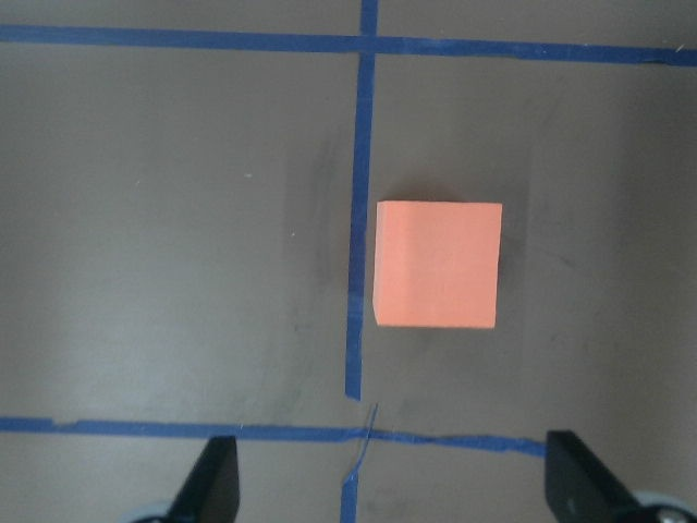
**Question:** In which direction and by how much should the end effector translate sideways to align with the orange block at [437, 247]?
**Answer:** right: 2.9 cm

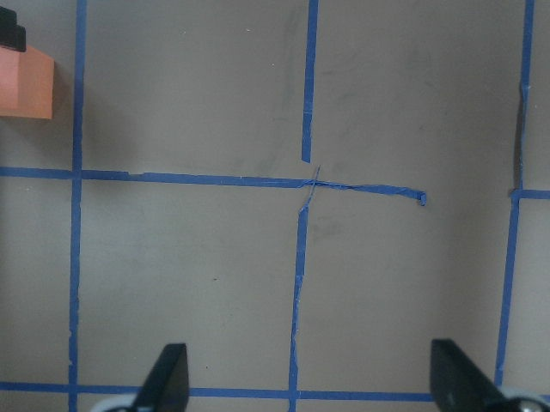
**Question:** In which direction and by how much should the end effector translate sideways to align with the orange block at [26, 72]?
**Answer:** left: 24.9 cm

